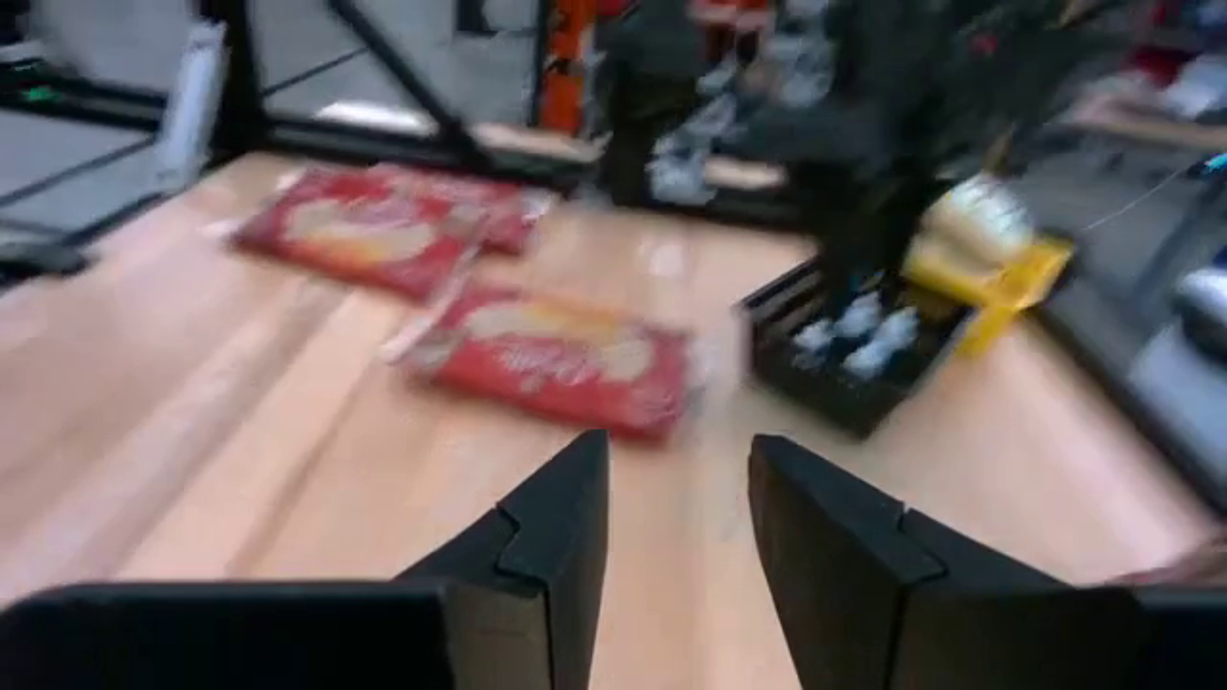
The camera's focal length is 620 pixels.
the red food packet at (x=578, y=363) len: 160 mm
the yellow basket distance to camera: 456 mm
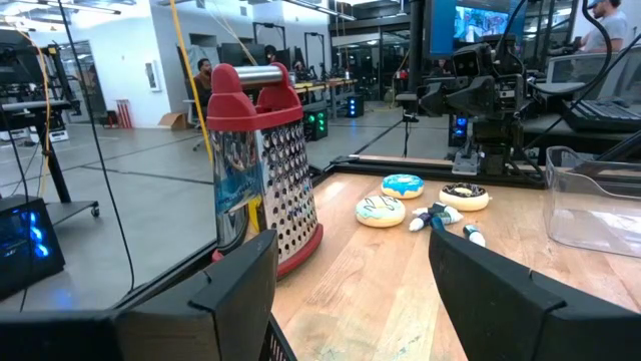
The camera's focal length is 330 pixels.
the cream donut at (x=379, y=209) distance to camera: 537 mm
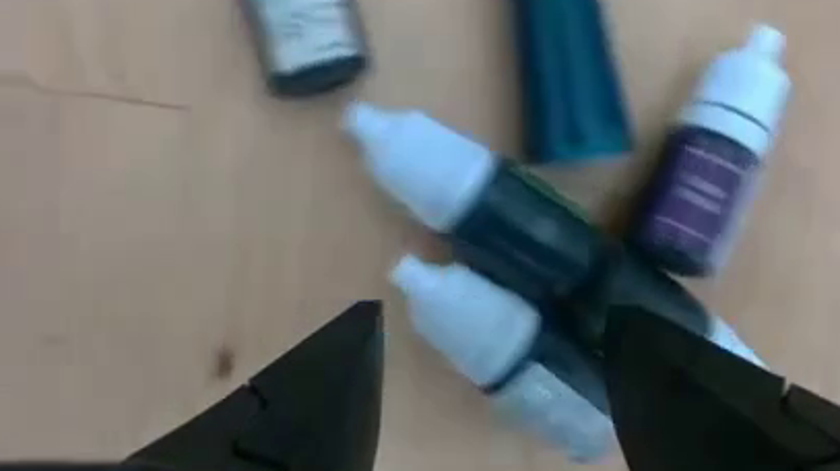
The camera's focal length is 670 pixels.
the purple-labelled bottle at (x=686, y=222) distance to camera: 112 mm
